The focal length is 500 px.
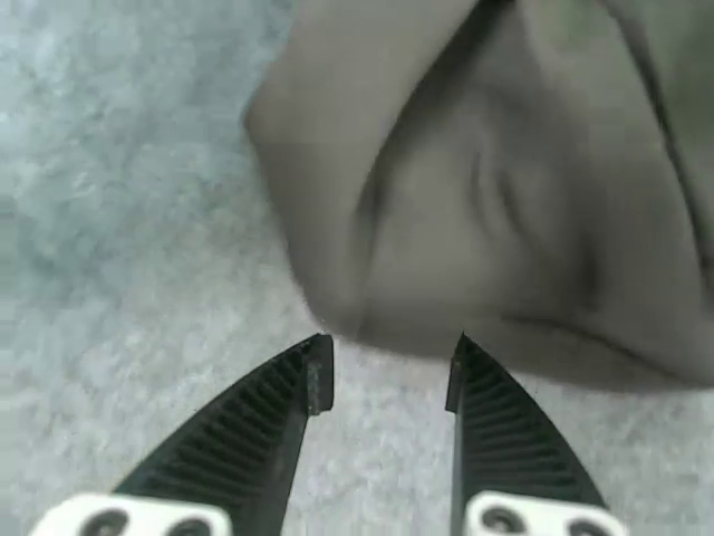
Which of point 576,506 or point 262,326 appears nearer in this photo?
point 576,506

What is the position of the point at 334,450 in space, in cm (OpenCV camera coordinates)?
(-1.2, 6.8, 18.8)

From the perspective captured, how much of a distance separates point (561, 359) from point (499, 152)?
74 mm

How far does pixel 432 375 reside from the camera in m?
0.17

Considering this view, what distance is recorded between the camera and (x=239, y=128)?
141mm

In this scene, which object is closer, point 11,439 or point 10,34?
point 10,34

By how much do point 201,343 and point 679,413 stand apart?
17.0 centimetres

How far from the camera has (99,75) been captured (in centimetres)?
13.4

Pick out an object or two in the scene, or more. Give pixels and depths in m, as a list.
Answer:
- olive shirt (502, 200): 0.151 m

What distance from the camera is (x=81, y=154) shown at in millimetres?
141

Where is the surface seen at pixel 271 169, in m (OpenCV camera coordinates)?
(-0.027, -0.028, 0.143)

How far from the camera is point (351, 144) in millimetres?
136

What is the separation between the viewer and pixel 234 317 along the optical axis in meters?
0.16

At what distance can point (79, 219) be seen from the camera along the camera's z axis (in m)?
0.15

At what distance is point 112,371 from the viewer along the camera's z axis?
0.17 m

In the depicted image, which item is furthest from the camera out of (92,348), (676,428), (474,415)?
(676,428)

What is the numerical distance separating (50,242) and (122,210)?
2.3cm

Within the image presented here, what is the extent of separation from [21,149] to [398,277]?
11.1cm
